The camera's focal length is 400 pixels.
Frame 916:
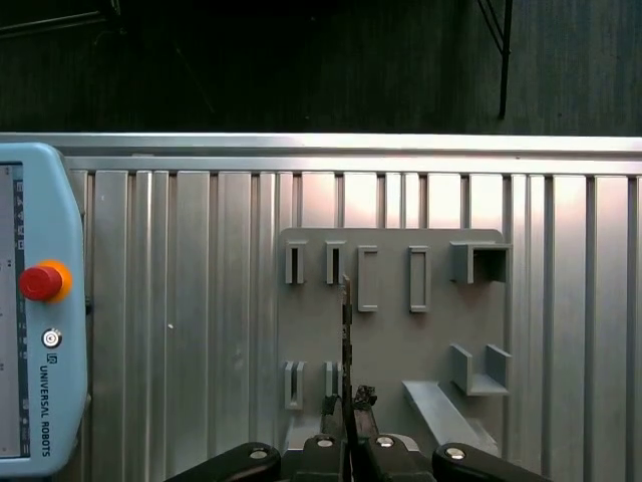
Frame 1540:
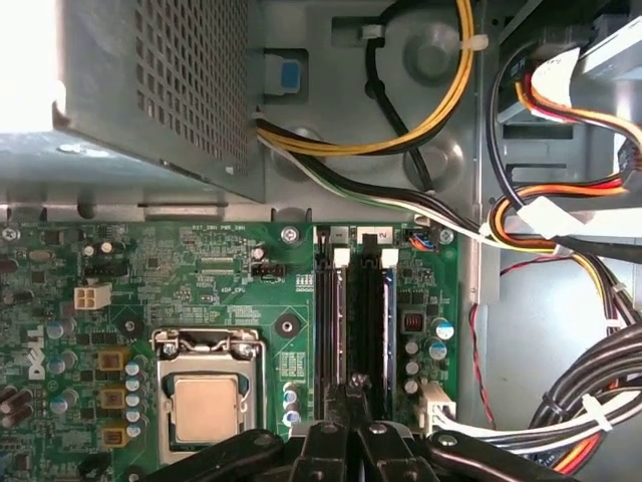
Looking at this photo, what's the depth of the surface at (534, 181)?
~0.19 metres
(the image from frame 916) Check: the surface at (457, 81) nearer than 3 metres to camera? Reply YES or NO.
YES
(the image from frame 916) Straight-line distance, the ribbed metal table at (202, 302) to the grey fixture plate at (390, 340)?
~0.18 metres
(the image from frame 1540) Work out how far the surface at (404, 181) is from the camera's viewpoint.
~0.19 metres
